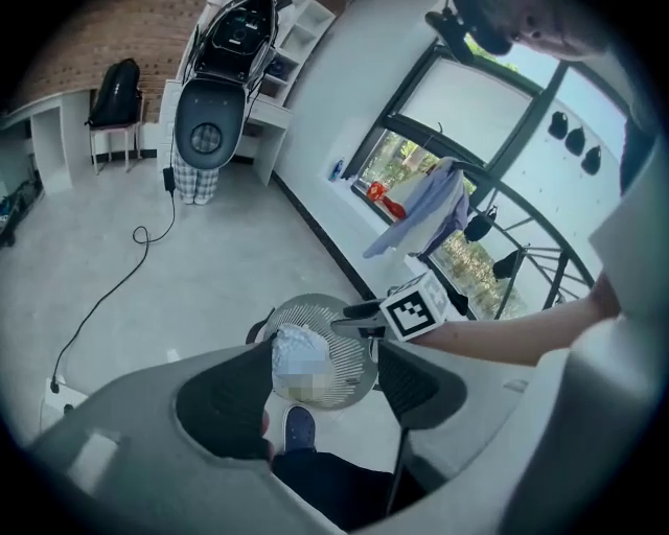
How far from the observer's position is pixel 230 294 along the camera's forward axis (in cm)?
64.4

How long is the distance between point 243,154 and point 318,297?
2.001 metres

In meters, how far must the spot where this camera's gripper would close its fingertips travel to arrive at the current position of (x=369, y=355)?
0.455

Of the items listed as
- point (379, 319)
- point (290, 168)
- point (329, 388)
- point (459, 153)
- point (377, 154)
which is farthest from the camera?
point (290, 168)

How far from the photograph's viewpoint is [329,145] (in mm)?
1040

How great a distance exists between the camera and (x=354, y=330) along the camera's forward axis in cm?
25.7

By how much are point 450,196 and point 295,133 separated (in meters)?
1.617

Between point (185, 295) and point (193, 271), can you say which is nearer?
point (185, 295)

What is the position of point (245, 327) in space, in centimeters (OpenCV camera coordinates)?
(-35.2, 25.6, 58.6)

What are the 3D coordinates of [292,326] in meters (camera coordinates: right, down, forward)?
(-0.135, 0.216, 0.536)

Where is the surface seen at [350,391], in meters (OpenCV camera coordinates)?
(0.064, 0.392, 0.415)

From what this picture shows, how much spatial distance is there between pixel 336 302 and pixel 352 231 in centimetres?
63.1

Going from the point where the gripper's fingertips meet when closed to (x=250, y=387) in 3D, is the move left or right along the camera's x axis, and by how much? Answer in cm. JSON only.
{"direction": "left", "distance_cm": 4.7}

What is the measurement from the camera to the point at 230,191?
1125mm

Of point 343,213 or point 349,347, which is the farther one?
point 343,213

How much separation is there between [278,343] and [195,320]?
36.1 centimetres

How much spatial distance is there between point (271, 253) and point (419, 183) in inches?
32.77

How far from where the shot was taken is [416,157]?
3.141 ft

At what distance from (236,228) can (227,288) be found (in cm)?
45.3

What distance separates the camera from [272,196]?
136.9cm

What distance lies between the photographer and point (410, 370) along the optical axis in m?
0.057

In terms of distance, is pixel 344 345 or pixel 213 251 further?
pixel 213 251

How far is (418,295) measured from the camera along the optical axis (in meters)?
0.172

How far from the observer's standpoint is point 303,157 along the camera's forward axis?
1.253m

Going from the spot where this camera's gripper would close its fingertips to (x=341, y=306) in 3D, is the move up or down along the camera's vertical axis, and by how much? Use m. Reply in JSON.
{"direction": "down", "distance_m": 0.089}

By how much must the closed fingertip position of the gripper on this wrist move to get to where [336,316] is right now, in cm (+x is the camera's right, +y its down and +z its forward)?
(1.4, 13.0, 45.4)

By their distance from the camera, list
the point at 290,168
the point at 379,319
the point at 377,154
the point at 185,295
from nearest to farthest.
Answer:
the point at 379,319 → the point at 185,295 → the point at 377,154 → the point at 290,168
